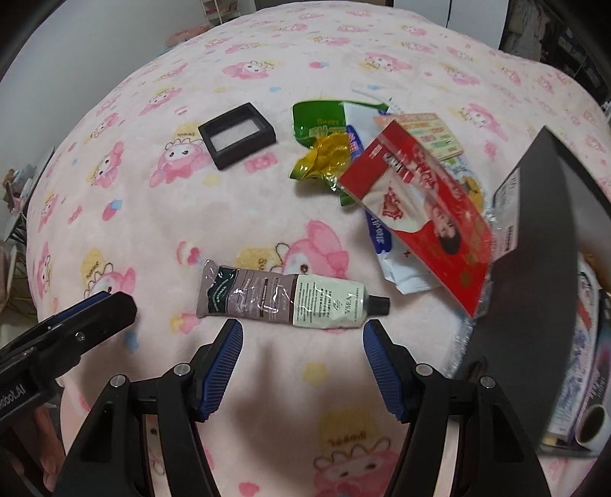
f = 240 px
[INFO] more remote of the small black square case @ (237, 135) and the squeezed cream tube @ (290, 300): small black square case
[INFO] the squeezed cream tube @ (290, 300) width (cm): 3.7
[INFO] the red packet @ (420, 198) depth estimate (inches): 5.6
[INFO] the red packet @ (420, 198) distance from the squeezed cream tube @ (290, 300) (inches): 4.5
